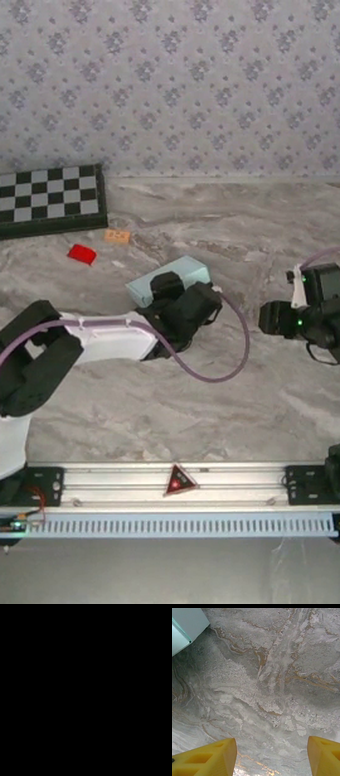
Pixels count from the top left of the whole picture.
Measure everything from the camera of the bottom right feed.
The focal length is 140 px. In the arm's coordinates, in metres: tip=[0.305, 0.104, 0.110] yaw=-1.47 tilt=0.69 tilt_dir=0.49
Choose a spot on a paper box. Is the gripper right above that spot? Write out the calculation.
Paper box: at (175, 632)
Going straight down, the gripper lands at: (293, 731)
Gap right in the picture ≈ -0.122 m
Gap up in the picture ≈ 0.121 m
Picture right, in the arm's axes = (cos(yaw), sin(yaw)) = (cos(-1.47), sin(-1.47)) = (0.101, -0.995)
Picture up, in the arm's axes = (-sin(yaw), cos(yaw)) = (0.995, 0.101)
Move = gap right × picture right + gap up × picture up = -0.122 × (0.101, -0.995) + 0.121 × (0.995, 0.101) = (0.108, 0.134) m
Goal = tip + move = (0.305, 0.104) + (0.108, 0.134) = (0.413, 0.238) m
Distance to move = √(0.108² + 0.134²) = 0.172 m
Lined up (within 0.02 m)? 0.172 ≥ 0.02, so no
